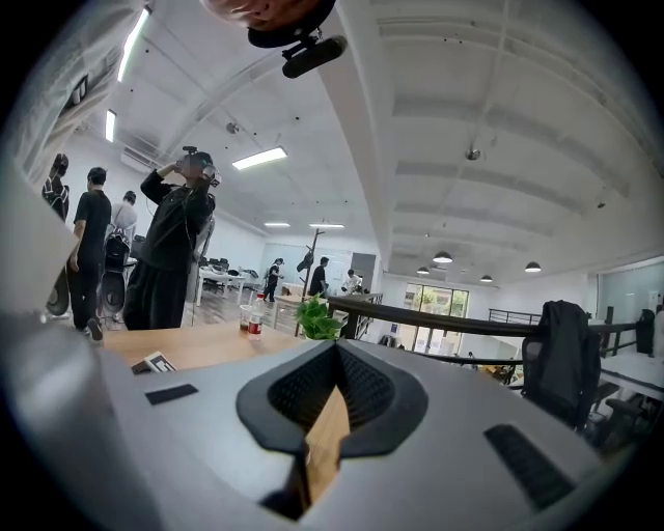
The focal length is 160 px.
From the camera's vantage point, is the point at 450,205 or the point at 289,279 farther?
the point at 289,279

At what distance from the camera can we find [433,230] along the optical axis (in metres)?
5.000

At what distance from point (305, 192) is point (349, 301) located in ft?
14.817

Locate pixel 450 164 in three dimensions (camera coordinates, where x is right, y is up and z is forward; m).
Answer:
(2.185, 1.912, 2.321)

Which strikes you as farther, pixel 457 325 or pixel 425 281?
pixel 425 281

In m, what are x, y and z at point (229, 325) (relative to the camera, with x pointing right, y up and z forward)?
(-0.566, -0.324, 0.718)

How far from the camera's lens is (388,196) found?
393.2 cm

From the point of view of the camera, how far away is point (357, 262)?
566.0 centimetres

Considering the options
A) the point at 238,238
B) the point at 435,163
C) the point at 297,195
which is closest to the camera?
the point at 435,163

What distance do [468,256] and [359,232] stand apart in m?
4.742

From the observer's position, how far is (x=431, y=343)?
5.976m

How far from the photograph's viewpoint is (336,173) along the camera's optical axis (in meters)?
3.504

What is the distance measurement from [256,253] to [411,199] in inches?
254.68

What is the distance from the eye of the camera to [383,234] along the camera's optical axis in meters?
3.110

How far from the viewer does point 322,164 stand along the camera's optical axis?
10.614 ft

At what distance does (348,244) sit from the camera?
5.894 metres

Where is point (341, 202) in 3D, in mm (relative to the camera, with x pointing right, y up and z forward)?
(181, 1977, 4856)

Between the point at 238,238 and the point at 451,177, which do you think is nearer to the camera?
the point at 451,177

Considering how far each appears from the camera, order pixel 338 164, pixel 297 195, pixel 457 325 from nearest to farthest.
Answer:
pixel 457 325 → pixel 338 164 → pixel 297 195

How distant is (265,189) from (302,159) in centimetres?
221.1

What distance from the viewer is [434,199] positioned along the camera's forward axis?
11.494 feet

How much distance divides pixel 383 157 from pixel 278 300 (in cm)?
307.9

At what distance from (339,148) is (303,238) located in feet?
13.307
